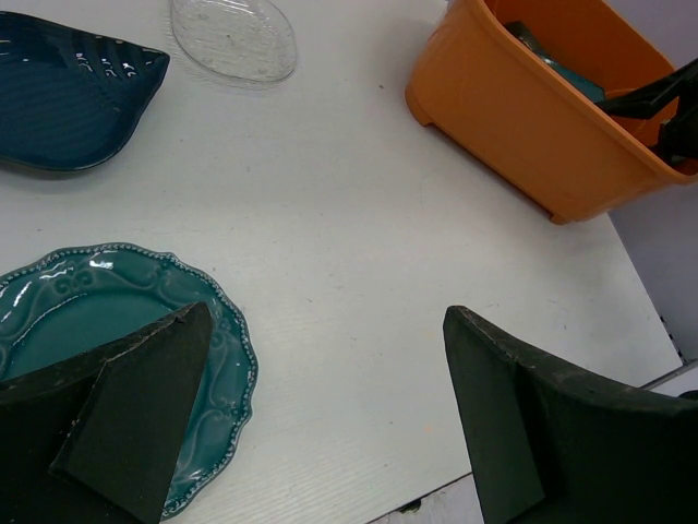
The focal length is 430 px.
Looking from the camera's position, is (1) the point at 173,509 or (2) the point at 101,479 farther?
(1) the point at 173,509

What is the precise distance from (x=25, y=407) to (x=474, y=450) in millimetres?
103

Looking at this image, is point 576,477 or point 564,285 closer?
point 576,477

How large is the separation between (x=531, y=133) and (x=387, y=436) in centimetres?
39.1

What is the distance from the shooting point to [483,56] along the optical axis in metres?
0.471

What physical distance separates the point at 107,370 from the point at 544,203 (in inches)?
24.81

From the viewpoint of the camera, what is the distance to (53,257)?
1.037 feet

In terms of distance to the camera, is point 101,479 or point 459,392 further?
point 459,392

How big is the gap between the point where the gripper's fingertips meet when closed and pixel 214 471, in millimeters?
230

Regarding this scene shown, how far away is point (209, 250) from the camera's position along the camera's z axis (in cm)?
39.1

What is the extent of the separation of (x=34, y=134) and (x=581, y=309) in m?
0.654

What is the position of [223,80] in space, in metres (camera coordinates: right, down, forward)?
(-0.130, -0.204, 0.468)

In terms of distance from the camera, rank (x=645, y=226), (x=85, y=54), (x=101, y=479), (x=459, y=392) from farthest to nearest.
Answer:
1. (x=645, y=226)
2. (x=85, y=54)
3. (x=459, y=392)
4. (x=101, y=479)

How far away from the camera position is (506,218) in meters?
0.591

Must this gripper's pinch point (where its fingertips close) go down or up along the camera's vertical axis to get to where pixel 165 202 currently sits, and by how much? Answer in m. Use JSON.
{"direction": "up", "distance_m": 0.075}

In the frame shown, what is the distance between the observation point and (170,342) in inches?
4.63

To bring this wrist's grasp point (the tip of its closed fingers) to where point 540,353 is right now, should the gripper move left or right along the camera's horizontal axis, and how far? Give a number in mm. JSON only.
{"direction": "right", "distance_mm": 51}

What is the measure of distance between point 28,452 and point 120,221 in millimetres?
338

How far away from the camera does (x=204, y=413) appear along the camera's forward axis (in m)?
0.329

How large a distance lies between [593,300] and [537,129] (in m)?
0.267

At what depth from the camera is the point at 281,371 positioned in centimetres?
37.9

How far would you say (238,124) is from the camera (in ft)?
1.493

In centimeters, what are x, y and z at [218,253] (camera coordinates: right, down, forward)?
(-11.2, -1.1, 39.3)

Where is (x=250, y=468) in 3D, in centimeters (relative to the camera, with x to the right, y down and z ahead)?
(-7.2, 16.1, 33.9)

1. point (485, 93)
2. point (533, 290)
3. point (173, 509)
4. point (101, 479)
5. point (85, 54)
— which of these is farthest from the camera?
point (533, 290)

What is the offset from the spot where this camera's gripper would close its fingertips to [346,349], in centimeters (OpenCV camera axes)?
(1.1, 6.4, 26.4)

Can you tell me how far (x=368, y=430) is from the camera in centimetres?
39.3
